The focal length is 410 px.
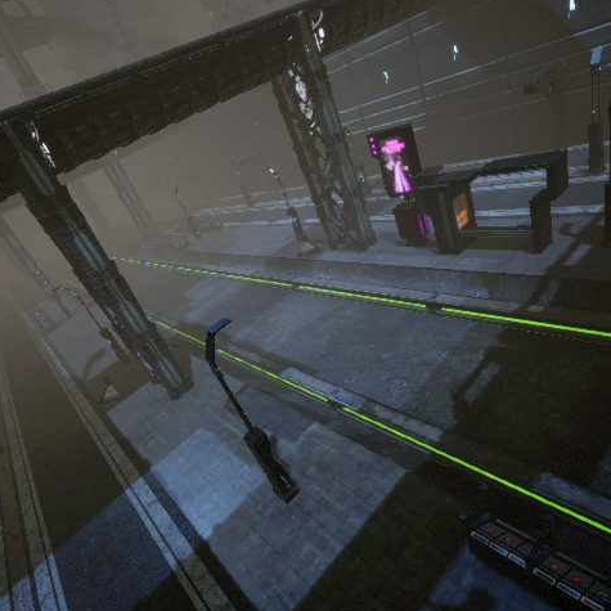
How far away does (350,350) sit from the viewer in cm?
1865

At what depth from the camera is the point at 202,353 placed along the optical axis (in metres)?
23.2

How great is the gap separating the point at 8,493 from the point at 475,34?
3579 centimetres

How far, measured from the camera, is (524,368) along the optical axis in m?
14.2

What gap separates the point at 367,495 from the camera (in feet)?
35.4

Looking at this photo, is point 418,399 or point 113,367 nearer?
point 418,399

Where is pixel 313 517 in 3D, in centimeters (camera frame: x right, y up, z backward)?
(19, -573, -1075)

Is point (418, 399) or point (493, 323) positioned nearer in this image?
point (418, 399)

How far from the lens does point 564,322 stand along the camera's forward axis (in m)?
14.6

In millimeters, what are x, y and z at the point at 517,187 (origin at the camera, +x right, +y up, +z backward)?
(11986, 6623, -24659)

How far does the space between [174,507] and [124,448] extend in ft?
16.5

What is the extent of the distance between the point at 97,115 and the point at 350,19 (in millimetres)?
13509

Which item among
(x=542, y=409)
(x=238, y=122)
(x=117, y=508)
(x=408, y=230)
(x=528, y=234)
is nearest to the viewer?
(x=542, y=409)

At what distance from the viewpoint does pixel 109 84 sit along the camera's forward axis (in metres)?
14.5

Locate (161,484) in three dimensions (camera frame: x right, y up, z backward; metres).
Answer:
(-5.09, -6.32, -13.84)

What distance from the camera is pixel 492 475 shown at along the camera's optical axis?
11063 mm

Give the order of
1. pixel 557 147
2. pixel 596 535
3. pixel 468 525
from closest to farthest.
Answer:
pixel 468 525
pixel 596 535
pixel 557 147

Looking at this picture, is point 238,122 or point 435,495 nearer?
point 435,495

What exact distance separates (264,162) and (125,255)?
22320mm

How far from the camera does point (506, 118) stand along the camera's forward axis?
93.9 feet

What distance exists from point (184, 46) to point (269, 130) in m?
31.9

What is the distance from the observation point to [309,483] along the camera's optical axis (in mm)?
11772

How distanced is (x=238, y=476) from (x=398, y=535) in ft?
18.0
